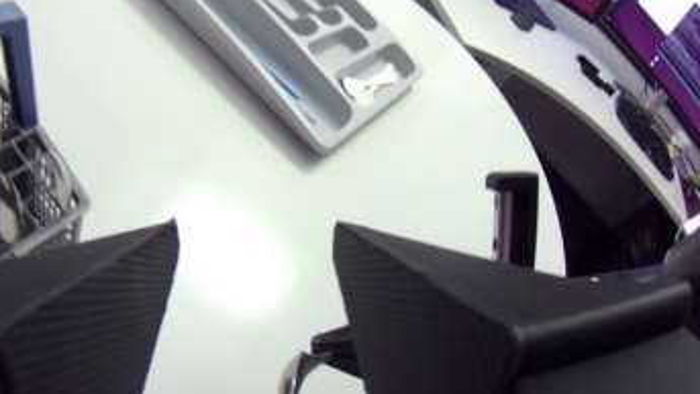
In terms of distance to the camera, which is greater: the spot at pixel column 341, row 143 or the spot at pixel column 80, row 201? the spot at pixel column 341, row 143
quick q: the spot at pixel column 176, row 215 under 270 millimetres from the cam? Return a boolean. false
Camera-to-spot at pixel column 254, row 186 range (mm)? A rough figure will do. 443 millimetres
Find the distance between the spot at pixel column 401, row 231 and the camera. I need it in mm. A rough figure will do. 518 millimetres
